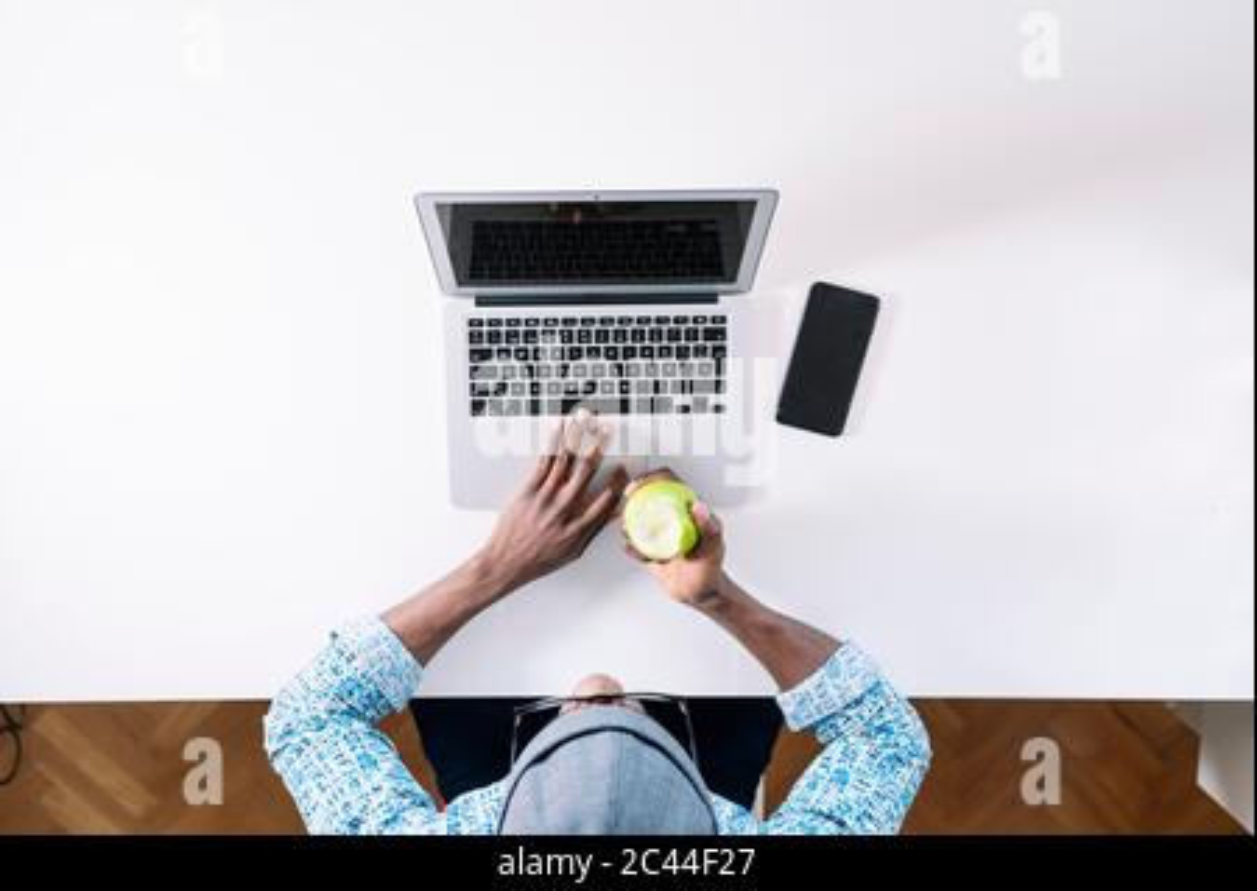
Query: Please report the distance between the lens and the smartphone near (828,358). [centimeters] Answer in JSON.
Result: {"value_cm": 145.1}
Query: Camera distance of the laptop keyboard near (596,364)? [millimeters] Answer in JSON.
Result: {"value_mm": 1457}
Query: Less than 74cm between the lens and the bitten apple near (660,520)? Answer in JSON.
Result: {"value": false}
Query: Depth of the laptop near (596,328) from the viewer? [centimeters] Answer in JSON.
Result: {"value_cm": 145.1}
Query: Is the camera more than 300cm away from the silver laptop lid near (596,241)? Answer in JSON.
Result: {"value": false}
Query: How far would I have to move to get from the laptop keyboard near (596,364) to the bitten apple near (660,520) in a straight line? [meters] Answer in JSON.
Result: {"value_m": 0.182}
